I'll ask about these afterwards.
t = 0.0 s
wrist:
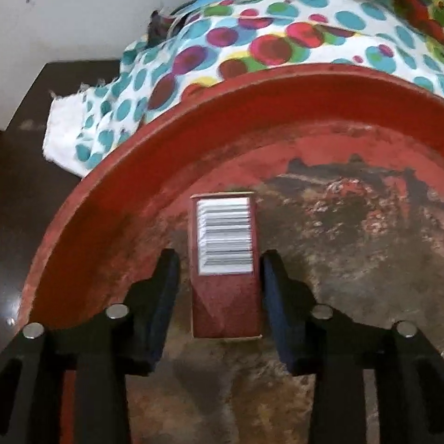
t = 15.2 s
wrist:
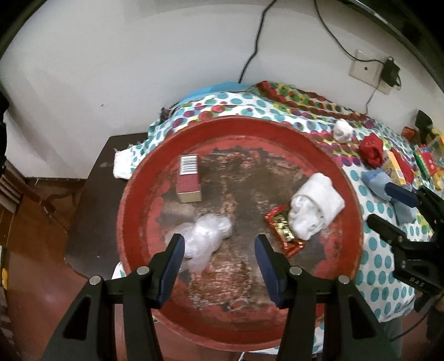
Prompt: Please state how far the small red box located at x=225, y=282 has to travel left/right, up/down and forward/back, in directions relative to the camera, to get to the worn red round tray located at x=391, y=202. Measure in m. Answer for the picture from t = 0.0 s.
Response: 0.099 metres to the right; 0.028 metres up; 0.036 metres forward

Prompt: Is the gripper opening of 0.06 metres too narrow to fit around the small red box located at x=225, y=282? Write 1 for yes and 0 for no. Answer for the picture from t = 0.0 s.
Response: 0

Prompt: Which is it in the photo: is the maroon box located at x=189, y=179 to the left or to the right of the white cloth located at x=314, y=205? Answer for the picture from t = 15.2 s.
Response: Left

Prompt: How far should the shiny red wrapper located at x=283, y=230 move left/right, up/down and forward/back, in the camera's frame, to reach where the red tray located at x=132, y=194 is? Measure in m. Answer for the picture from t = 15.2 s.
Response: 0.194 metres to the left; 0.043 metres up; 0.018 metres forward

